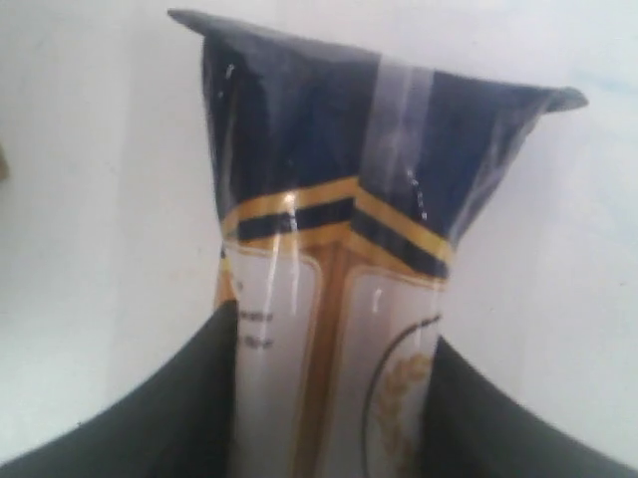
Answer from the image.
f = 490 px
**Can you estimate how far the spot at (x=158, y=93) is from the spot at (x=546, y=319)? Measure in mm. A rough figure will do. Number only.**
120

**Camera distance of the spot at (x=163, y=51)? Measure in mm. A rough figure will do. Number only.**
139

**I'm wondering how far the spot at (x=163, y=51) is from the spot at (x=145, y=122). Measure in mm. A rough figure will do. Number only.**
21

